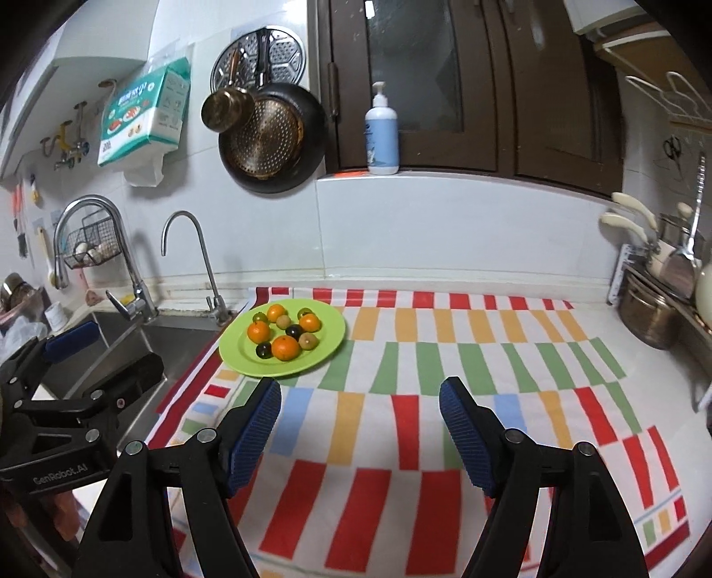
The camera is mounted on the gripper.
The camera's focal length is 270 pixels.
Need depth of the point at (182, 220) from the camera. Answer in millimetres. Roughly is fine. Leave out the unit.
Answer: 540
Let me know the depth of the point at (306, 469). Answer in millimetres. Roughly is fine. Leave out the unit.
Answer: 251
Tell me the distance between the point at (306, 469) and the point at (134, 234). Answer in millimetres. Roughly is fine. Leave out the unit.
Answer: 771
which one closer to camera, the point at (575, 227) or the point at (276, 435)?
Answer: point at (276, 435)
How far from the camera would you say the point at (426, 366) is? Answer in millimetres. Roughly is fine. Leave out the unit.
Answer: 386
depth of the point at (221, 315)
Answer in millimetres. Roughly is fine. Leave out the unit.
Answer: 535
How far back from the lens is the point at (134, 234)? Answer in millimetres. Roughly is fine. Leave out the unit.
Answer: 569
